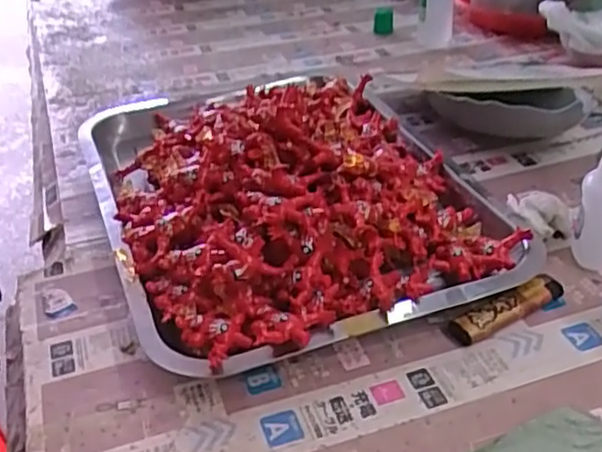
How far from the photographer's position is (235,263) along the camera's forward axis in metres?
0.401

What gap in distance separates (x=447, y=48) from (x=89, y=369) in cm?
56.1

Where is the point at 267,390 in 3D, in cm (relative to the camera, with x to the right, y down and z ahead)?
(-1.9, 9.2, 39.6)

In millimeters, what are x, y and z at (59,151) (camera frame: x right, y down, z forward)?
(-223, -69, 647)

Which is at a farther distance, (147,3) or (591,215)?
(147,3)

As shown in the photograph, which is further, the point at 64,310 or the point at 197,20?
the point at 197,20

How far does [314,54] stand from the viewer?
2.605 feet

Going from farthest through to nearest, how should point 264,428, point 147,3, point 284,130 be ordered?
point 147,3, point 284,130, point 264,428

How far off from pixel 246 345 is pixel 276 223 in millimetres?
75

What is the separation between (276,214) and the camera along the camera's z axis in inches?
16.39

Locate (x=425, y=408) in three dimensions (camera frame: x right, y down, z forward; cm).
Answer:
(6.7, 9.9, 38.2)

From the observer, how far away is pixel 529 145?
1.906 ft

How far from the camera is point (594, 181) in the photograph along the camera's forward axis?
0.441m

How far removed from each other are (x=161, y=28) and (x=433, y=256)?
0.598m

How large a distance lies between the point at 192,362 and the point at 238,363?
0.024 metres

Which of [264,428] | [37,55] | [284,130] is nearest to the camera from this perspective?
[264,428]

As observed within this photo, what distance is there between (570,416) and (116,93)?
0.563 m

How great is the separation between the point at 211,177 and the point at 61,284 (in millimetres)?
124

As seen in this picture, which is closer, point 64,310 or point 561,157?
point 64,310

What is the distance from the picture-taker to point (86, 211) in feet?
1.803

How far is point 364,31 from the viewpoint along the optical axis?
84.0 cm

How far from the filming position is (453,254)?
451 millimetres

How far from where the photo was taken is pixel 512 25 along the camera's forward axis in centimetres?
79.2
